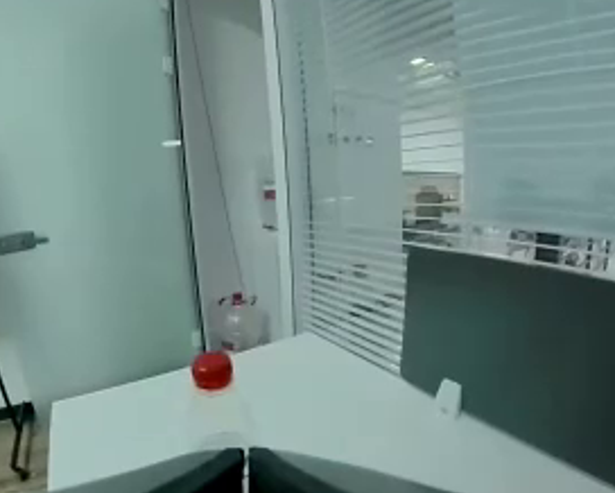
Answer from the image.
Q1. Where in the image can you see any cap?
A1. [211, 372]

Q2. Depth estimate for the surface at [75, 130], please. Use meters. Number only.
A2. 1.257

